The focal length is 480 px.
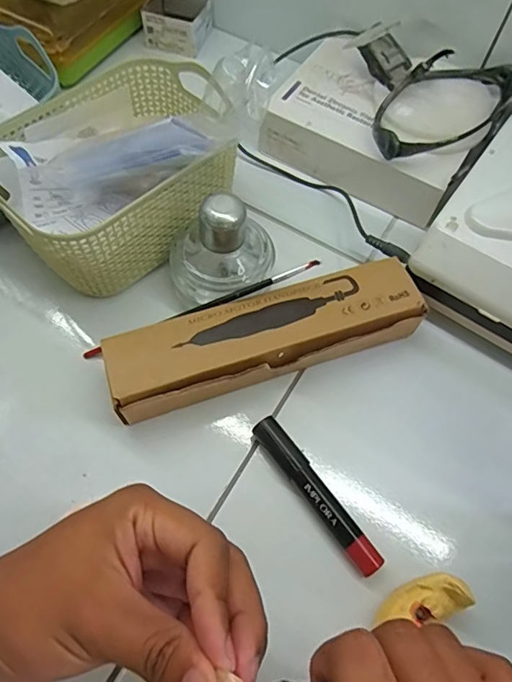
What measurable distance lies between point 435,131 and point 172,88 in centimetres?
21.2

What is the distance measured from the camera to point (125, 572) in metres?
0.198

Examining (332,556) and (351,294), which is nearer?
(332,556)

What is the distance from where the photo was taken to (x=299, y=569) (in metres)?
0.290

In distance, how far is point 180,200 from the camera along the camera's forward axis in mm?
335

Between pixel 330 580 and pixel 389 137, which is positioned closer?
pixel 330 580

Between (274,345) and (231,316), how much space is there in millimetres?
36

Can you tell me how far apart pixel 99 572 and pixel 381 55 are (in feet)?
1.370

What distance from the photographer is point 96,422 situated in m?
0.327

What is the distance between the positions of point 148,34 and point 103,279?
1.017 ft

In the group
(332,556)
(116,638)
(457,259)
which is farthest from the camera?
(457,259)

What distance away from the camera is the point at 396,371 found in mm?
352

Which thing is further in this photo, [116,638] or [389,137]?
[389,137]

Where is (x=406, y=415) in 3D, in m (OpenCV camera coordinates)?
(0.108, 0.053, 0.347)

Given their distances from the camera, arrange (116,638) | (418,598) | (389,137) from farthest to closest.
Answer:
(389,137)
(418,598)
(116,638)

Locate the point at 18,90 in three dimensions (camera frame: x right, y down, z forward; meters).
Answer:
(-0.201, -0.212, 0.410)

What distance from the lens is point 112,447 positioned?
319 millimetres

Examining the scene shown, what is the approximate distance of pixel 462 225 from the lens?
32.4cm

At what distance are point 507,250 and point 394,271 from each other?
7.1cm

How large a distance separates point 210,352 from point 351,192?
0.207m

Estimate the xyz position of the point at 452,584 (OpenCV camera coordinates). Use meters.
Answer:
(0.106, 0.131, 0.261)

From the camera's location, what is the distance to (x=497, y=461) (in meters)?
0.325

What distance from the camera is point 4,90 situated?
39.5 centimetres
